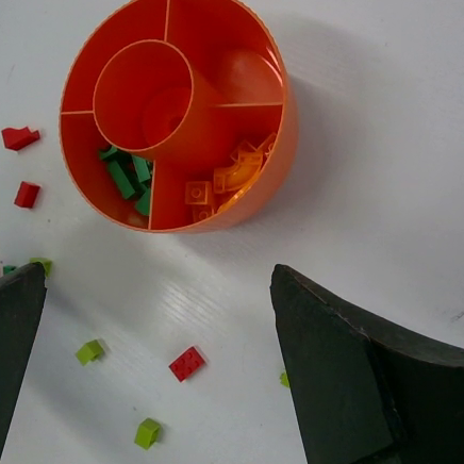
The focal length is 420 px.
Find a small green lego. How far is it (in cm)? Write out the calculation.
Location: (147, 431)
Edge pixels: (140, 446), (153, 421)
Apparent size = sqrt((153 - 140)^2 + (446 - 421)^2) = 28 px
Physical size: about 2.1 cm
Distance = focal length * physical size / apparent size = 420 * 2.1 / 28 = 31.5 cm
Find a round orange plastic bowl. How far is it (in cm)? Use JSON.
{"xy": [178, 84], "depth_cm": 27.9}
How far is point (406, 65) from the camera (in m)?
0.28
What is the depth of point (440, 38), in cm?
27.6
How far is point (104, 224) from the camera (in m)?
0.37
